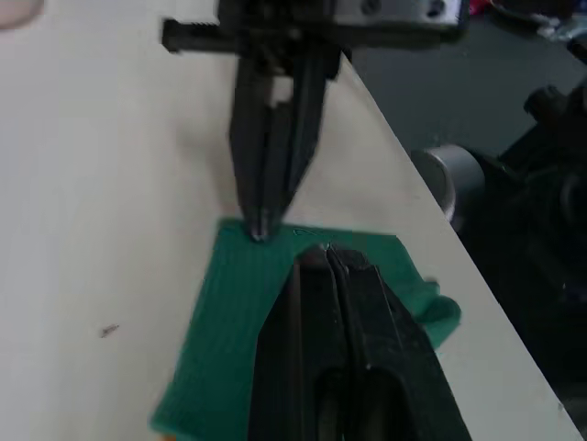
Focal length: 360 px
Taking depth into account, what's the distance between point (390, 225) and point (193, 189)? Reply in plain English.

The real-world distance between point (390, 225) and point (193, 189) is approximately 106 mm.

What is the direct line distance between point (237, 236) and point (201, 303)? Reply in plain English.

The distance separating point (237, 236) and point (201, 303) is roughly 31 mm.

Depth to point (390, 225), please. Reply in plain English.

The distance from the camera to point (390, 225) is 181 mm.

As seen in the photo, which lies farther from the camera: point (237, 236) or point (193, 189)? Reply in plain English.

Of the two, point (237, 236) and point (193, 189), the farther is point (193, 189).

